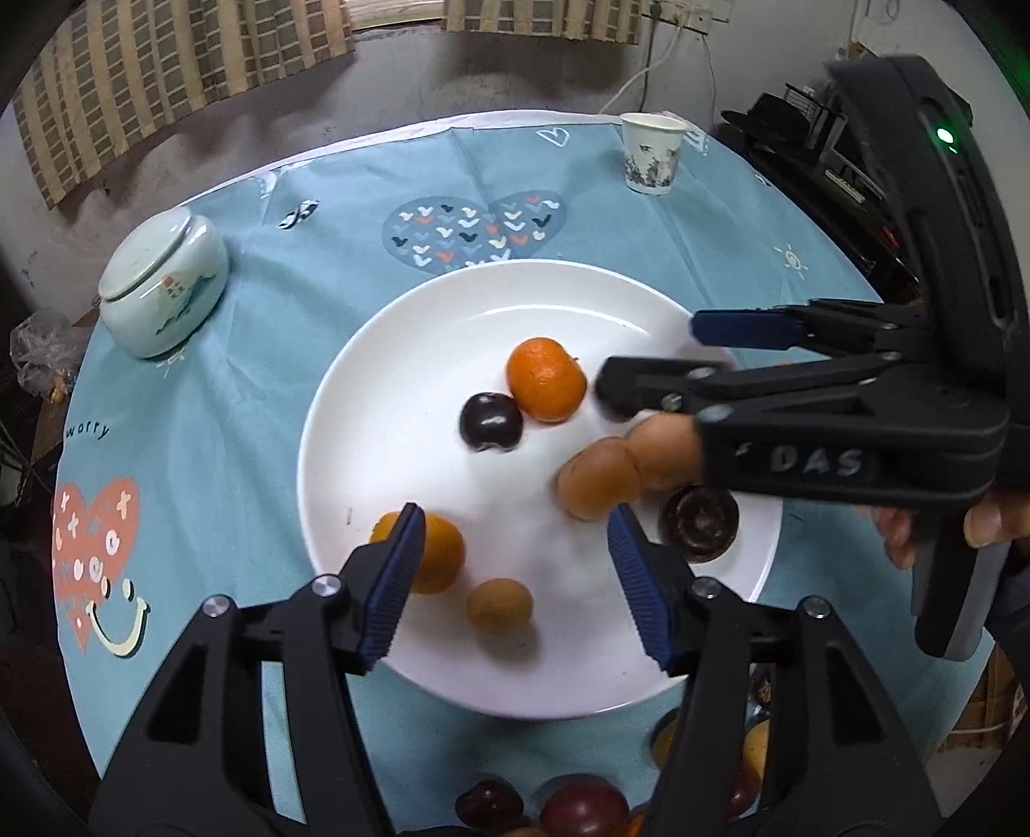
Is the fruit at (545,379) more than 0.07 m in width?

No.

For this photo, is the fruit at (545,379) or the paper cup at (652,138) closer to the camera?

The fruit.

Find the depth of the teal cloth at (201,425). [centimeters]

20.5 cm.

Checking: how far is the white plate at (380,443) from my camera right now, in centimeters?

20.5 cm.

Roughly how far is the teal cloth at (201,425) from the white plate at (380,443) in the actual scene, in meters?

0.139 m.

